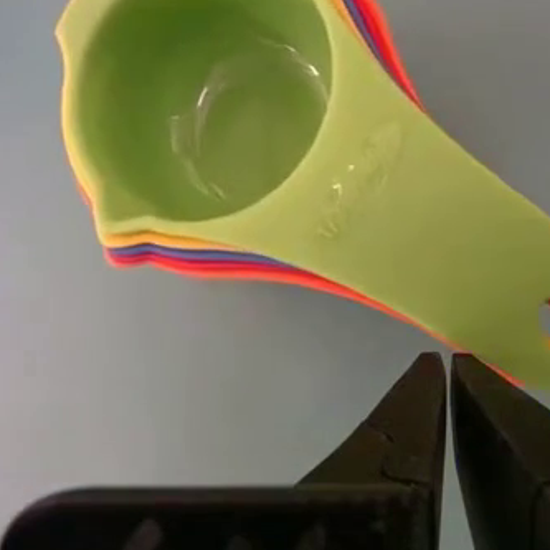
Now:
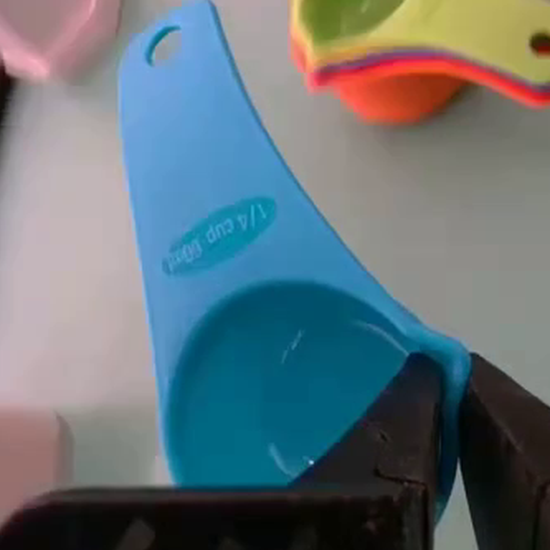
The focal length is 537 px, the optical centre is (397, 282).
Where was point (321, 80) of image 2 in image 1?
[126, 259]
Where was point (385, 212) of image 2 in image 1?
[249, 406]
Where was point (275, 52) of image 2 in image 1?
[53, 59]
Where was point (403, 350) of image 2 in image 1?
moved
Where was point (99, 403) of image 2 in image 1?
out of view
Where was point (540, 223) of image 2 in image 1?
hidden
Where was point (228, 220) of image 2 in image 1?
out of view
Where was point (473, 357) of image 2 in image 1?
on the gripper
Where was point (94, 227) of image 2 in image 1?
out of view
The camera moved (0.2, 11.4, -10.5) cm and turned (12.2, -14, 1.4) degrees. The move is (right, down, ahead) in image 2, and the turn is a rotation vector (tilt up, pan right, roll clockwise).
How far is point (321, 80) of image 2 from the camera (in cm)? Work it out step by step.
Match in image 1: (126, 259)
Lens distortion: small
Without the rotation = (126, 259) rotated by (-12.2, 14, -1.4) degrees = (274, 377)
Parallax in y = 377 - 80 = 297 px
Pixels from centre = 377 - 282 = 95 px
Depth = (focal length × move down - pixels from centre × move ahead) / parallax = (537 × 11.4 - 95 × (-10.5)) / 297 = (6121.8 - (-997.5)) / 297 = 7119.3 / 297 = 24.0 cm
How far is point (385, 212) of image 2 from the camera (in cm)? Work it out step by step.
Match in image 1: (249, 406)
Lens distortion: small
Without the rotation = (249, 406) rotated by (-12.2, 14, -1.4) degrees = (383, 530)
Parallax in y = 530 - 212 = 318 px
Pixels from centre = 530 - 282 = 248 px
Depth = (focal length × move down - pixels from centre × move ahead) / parallax = (537 × 11.4 - 248 × (-10.5)) / 318 = (6121.8 - (-2604)) / 318 = 8725.8 / 318 = 27.4 cm
